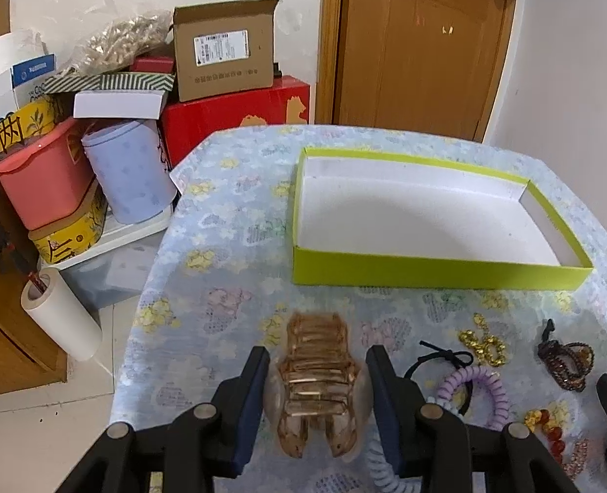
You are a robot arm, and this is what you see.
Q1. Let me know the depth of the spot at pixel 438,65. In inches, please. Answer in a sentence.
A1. The spot at pixel 438,65 sits 36.7 in from the camera.

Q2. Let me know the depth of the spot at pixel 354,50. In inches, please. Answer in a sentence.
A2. The spot at pixel 354,50 sits 32.1 in from the camera.

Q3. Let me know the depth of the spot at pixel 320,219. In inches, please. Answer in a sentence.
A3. The spot at pixel 320,219 sits 10.2 in from the camera.

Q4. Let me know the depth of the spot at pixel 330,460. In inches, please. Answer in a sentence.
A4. The spot at pixel 330,460 sits 4.8 in from the camera.

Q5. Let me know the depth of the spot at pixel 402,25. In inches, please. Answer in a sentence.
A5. The spot at pixel 402,25 sits 30.8 in from the camera.

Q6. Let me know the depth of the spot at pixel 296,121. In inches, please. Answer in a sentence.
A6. The spot at pixel 296,121 sits 31.7 in from the camera.

